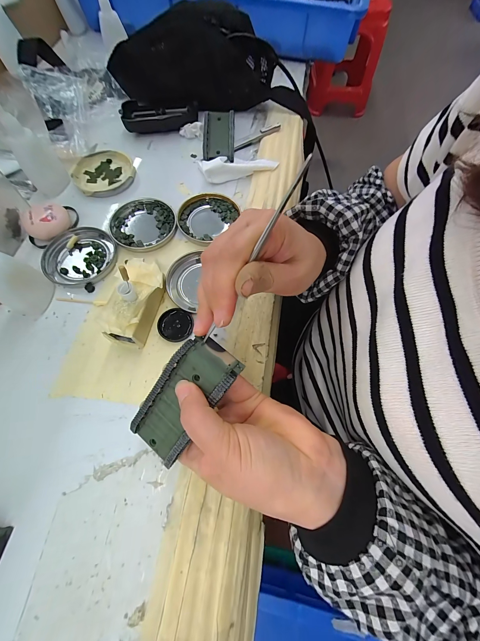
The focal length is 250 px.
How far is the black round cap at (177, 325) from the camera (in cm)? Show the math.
Endpoints: (156, 325), (193, 325)
True size ≈ 3.8 cm
Size in pixels = 193 − 156 = 37 px
Distance = focal length × true size / size in pixels = 250 × 3.8 / 37 = 25.7 cm
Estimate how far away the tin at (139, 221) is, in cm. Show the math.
Endpoints: (109, 225), (176, 225)
True size ≈ 8.4 cm
Size in pixels = 176 − 109 = 67 px
Distance = focal length × true size / size in pixels = 250 × 8.4 / 67 = 31.3 cm
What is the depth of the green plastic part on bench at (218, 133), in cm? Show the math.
Endpoints: (231, 110), (230, 162)
True size ≈ 7.6 cm
Size in pixels = √((231 − 230)² + (162 − 110)²) = 52 px
Distance = focal length × true size / size in pixels = 250 × 7.6 / 52 = 36.5 cm
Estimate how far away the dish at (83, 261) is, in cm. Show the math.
Endpoints: (40, 258), (116, 258)
True size ≈ 8.7 cm
Size in pixels = 116 − 40 = 76 px
Distance = focal length × true size / size in pixels = 250 × 8.7 / 76 = 28.6 cm
